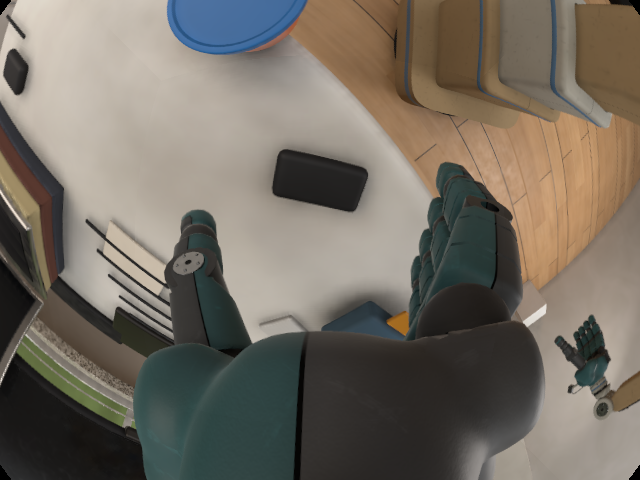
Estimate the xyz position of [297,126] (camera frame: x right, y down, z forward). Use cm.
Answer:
(-2.1, -10.6, 20.3)

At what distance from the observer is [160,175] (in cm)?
22.4

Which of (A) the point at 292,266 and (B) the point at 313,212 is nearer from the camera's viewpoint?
(B) the point at 313,212

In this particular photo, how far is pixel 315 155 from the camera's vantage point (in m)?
0.211

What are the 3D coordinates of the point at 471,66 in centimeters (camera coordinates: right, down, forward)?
(37.5, -42.9, 38.4)

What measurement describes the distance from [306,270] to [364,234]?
3.57 inches

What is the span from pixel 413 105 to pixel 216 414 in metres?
1.042

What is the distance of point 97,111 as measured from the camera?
164 millimetres

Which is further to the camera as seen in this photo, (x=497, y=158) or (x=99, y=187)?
(x=497, y=158)

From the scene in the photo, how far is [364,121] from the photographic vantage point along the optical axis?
0.660 ft

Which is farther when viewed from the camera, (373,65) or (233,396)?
(373,65)

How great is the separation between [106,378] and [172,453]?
1048mm

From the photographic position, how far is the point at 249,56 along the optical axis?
6.31 inches

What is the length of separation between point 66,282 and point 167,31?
65.2cm

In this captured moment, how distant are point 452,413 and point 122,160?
1.125ft

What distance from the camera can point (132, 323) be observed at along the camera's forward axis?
39.0cm

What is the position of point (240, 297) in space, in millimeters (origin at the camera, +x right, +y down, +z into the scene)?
(-123, 89, 342)

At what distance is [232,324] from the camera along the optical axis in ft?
0.290

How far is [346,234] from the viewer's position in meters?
0.275

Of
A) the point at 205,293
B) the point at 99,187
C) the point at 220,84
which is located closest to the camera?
the point at 205,293

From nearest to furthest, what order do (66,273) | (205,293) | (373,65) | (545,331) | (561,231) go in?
(205,293) < (66,273) < (373,65) < (561,231) < (545,331)

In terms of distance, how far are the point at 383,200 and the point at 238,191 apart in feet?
0.519

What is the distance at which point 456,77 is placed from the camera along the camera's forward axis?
462 mm
